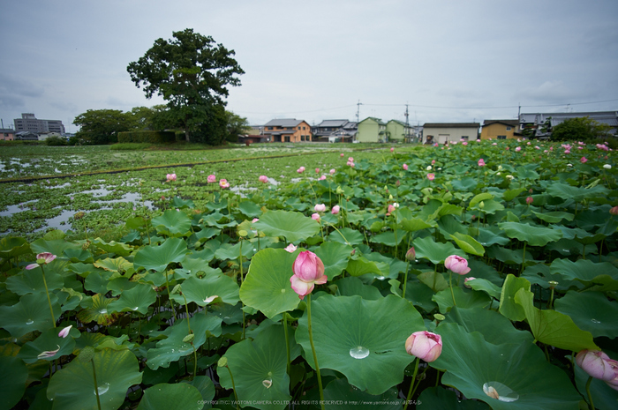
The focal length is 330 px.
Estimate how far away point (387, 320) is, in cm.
109.1
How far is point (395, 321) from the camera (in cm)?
108.8
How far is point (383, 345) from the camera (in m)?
1.077
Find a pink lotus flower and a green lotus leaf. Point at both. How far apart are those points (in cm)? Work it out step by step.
Pink lotus flower: at (307, 273), depth ≈ 104.2 cm
Green lotus leaf: at (361, 339), depth ≈ 108.4 cm
Gap in the image plane ≈ 28.6 cm
Depth gap = 108.4 - 104.2 = 4.2 cm
Distance = √(gap in the image plane² + depth gap²) = √(28.6² + 4.2²) = 28.9 cm
